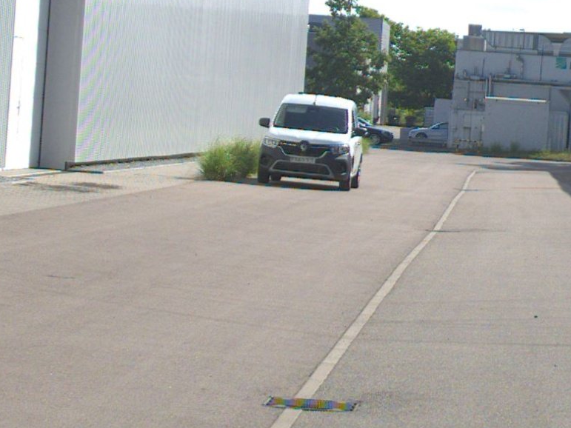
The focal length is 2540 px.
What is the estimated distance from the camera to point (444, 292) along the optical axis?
22824 mm

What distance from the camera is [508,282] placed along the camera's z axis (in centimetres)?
2451

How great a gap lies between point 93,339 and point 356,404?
8.53ft

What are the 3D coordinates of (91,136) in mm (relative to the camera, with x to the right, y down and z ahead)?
(-3514, -1392, 46311)

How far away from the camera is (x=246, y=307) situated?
19.6 meters

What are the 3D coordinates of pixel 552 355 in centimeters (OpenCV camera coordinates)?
(178, 94, 1684)

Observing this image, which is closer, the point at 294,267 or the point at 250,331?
the point at 250,331

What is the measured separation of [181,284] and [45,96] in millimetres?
23722

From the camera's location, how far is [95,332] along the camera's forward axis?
16712mm

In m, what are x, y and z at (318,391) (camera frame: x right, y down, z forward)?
(0.19, 1.01, 14.59)

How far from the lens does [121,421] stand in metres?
12.3

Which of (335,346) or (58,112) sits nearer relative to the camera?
(335,346)

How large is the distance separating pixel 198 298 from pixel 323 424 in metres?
6.89

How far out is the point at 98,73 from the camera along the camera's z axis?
1820 inches

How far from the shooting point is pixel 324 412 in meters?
13.6

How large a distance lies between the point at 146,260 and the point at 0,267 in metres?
2.69

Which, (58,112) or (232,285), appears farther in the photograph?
(58,112)

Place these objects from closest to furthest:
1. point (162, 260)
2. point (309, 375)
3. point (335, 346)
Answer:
point (309, 375)
point (335, 346)
point (162, 260)

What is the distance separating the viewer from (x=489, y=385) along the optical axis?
1504 centimetres

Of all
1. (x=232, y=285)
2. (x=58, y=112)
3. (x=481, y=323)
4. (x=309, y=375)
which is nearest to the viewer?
(x=309, y=375)

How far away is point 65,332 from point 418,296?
6.39 metres

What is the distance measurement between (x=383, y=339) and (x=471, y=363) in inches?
70.8

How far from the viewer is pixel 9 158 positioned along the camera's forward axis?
3852 centimetres
